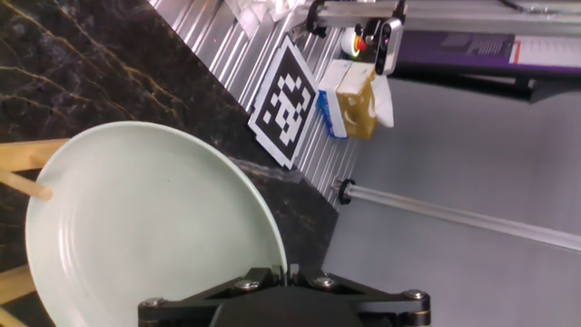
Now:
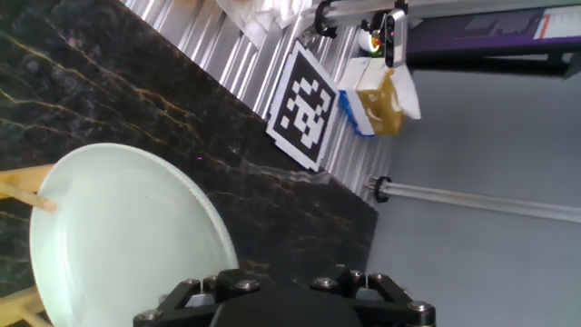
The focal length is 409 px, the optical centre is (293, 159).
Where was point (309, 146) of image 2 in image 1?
[286, 143]
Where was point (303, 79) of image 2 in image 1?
[288, 75]
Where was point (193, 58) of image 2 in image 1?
[186, 41]
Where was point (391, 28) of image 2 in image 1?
[386, 36]
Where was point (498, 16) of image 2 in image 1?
[473, 37]
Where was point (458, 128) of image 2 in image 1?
[419, 138]
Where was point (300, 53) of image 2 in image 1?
[288, 48]
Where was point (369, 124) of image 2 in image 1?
[343, 127]
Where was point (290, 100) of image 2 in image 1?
[274, 95]
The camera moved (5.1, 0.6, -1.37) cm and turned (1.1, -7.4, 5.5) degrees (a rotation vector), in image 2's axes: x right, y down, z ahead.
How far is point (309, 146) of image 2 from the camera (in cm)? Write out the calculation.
In image 1: (286, 143)
Lens distortion: small
With the camera's turn undone = (286, 143) rotated by (-1.1, 7.4, -5.5) degrees = (338, 149)
Parallax in x = 338 − 309 = 29 px
Pixels from centre = 338 − 293 = 45 px
Depth = (focal length × move right − pixels from centre × move ahead) ÷ parallax = (409 × 5.1 − 45 × (-1.37)) ÷ 29 = (2085.9 − (-61.65)) ÷ 29 = 2147.55 ÷ 29 = 74.1 cm
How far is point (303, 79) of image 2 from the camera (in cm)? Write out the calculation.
In image 1: (288, 75)
Lens distortion: small
With the camera's turn undone = (288, 75) rotated by (-1.1, 7.4, -5.5) degrees = (333, 81)
Parallax in x = 333 − 303 = 30 px
Pixels from centre = 333 − 293 = 40 px
Depth = (focal length × move right − pixels from centre × move ahead) ÷ parallax = (409 × 5.1 − 40 × (-1.37)) ÷ 30 = (2085.9 − (-54.8)) ÷ 30 = 2140.7 ÷ 30 = 71.4 cm
